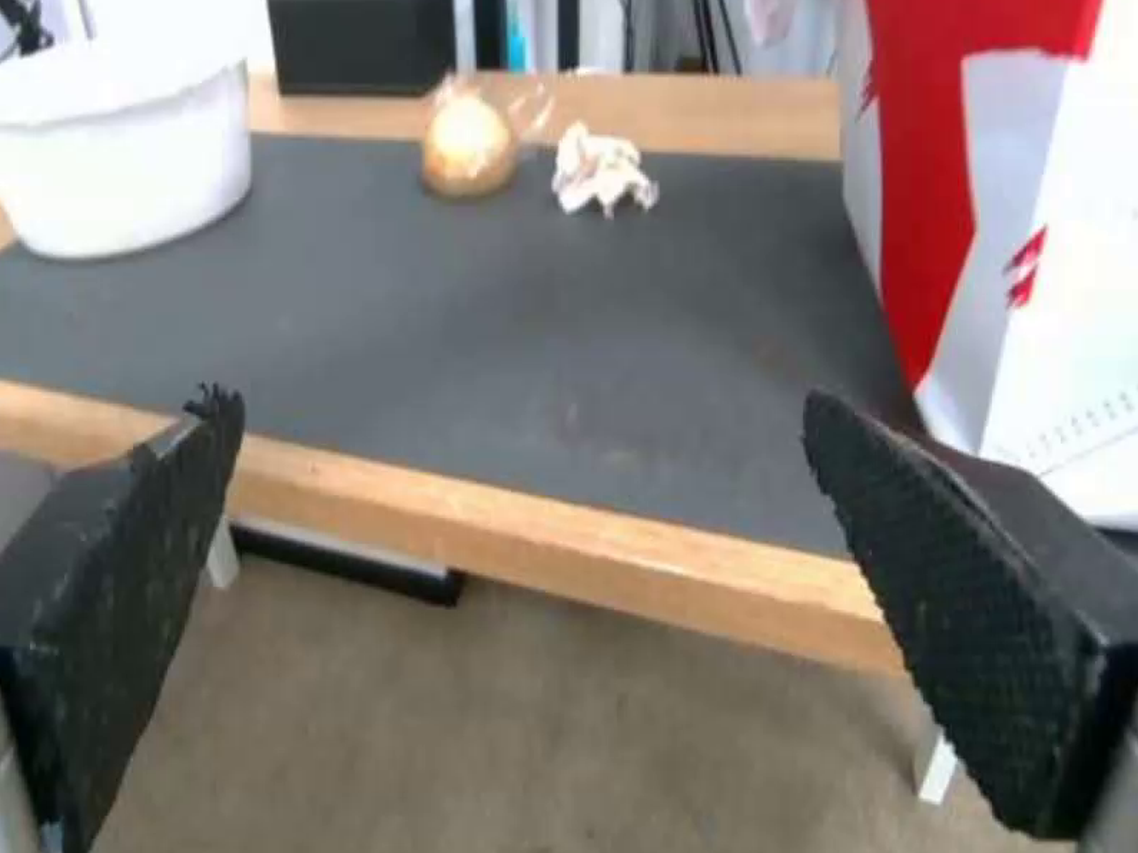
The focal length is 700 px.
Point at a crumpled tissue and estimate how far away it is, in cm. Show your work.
Location: (603, 173)
Endpoints: (554, 166), (645, 173)
Apparent span = √((645 - 554)² + (173 - 166)²) = 91 px
Real span ≈ 7.2 cm
Distance from the camera = focal length · real span / apparent span = 700 · 7.2 / 91 = 55.4 cm
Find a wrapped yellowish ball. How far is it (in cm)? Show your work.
Location: (467, 145)
Endpoints: (425, 131), (517, 154)
Apparent span = √((517 - 425)² + (154 - 131)²) = 95 px
Real span ≈ 7.5 cm
Distance from the camera = focal length · real span / apparent span = 700 · 7.5 / 95 = 55.3 cm
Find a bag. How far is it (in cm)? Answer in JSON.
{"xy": [1007, 159], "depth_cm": 24.7}
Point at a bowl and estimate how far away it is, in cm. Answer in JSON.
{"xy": [112, 145], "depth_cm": 48.7}
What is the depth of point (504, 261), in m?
0.48
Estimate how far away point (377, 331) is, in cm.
43.3
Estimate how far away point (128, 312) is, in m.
0.48
